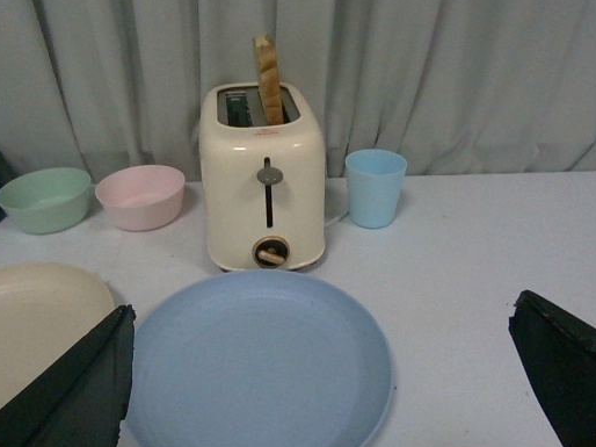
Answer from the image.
Input: up or down in the picture so the gripper points at the blue plate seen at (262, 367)
A. up
B. down
Output: B
Input: Robot, how far forward along the tool axis is the blue plate from your fingertips?
A. 13 cm
B. 20 cm
C. 9 cm
Output: B
Input: Does the end effector need a leftward or rightward shift to align with the blue plate?
A. right
B. left
Output: B
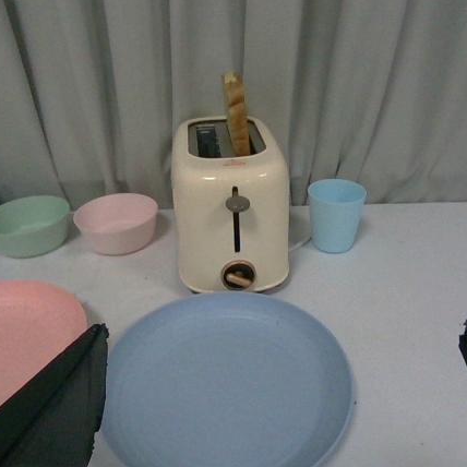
Input: up or down in the picture so the gripper points at the blue plate seen at (229, 384)
A. up
B. down
Output: B
Input: Robot, how far forward along the tool axis is the blue plate seen at (229, 384) from your fingertips?
A. 31 cm
B. 20 cm
Output: B
Input: Does the end effector need a leftward or rightward shift to align with the blue plate seen at (229, 384)?
A. right
B. left
Output: B
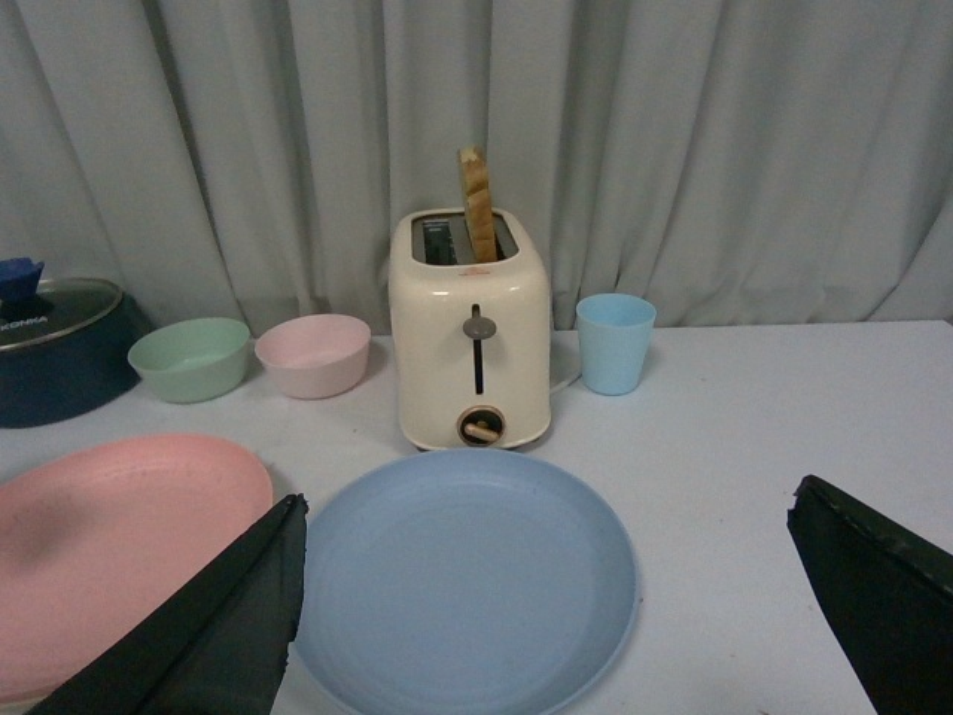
Input: up or down in the picture so the gripper points at the blue plate seen at (471, 572)
A. up
B. down
Output: B
Input: Robot, how far forward along the tool axis is the blue plate seen at (471, 572) from your fingertips?
A. 21 cm
B. 12 cm
C. 35 cm
D. 60 cm
Output: A
Input: Does the end effector need a leftward or rightward shift to align with the blue plate seen at (471, 572)?
A. left
B. right
Output: A
